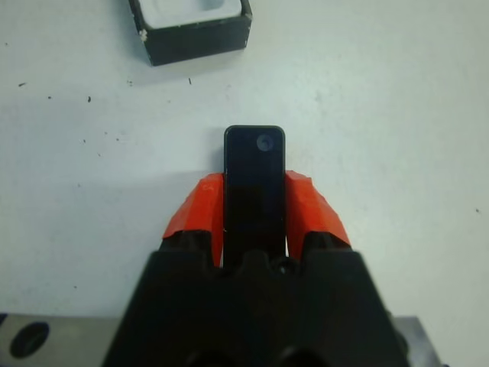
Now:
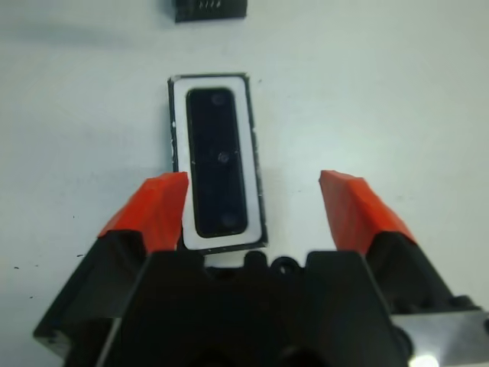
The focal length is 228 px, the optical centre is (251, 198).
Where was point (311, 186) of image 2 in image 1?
out of view
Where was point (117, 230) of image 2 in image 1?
on the gripper
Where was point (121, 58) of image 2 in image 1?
out of view
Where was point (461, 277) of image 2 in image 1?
[468, 77]
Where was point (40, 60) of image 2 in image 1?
out of view
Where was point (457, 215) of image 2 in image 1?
[459, 12]
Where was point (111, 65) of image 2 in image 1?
out of view
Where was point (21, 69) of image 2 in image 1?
out of view
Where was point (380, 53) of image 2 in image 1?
out of view
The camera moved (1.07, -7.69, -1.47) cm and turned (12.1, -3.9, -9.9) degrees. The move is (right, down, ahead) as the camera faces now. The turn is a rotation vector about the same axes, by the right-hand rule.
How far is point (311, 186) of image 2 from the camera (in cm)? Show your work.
Match in image 1: out of view, so can't triangulate
Depth ≈ 15.8 cm
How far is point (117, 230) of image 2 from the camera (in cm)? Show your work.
Match in image 1: it moves with the camera, so can't triangulate
Depth ≈ 7.5 cm
